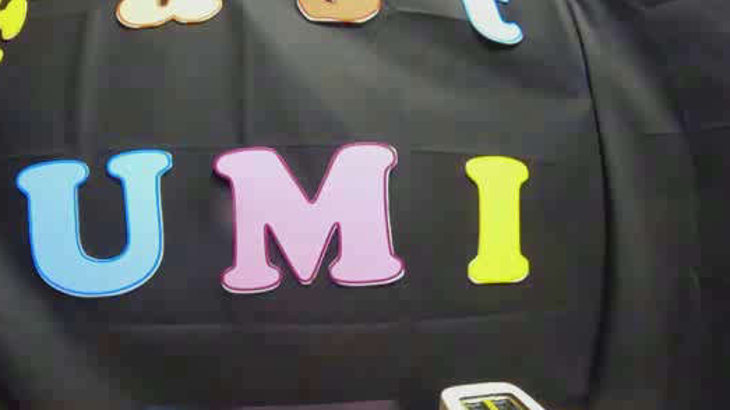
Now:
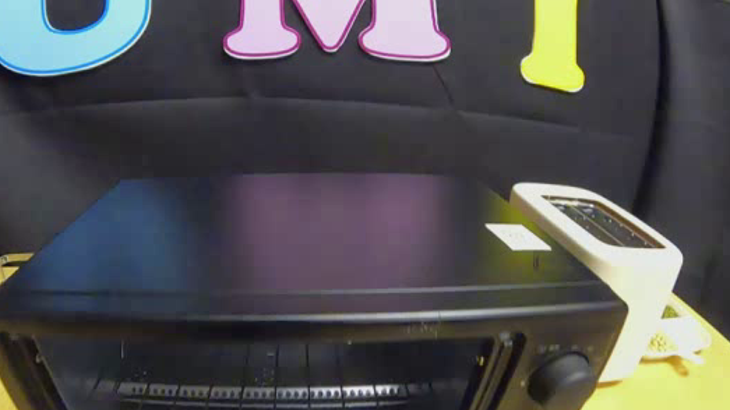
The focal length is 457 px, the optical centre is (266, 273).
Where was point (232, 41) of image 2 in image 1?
[228, 277]
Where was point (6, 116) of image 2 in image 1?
[47, 322]
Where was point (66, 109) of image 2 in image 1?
[96, 324]
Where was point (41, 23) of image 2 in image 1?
[76, 247]
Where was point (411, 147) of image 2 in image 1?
[375, 353]
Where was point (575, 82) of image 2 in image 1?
[519, 272]
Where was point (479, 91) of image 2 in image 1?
[433, 295]
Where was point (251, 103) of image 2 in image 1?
[244, 329]
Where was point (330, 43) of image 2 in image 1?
[305, 277]
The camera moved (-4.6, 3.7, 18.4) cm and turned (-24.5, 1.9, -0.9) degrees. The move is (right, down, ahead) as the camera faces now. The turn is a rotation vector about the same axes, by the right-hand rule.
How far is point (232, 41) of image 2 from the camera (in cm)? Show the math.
Same point in image 1: (228, 277)
Lens distortion: too large to triangulate
Depth ≈ 57.2 cm
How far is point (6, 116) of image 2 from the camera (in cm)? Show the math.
Same point in image 1: (47, 322)
Lens distortion: too large to triangulate
Depth ≈ 57.8 cm
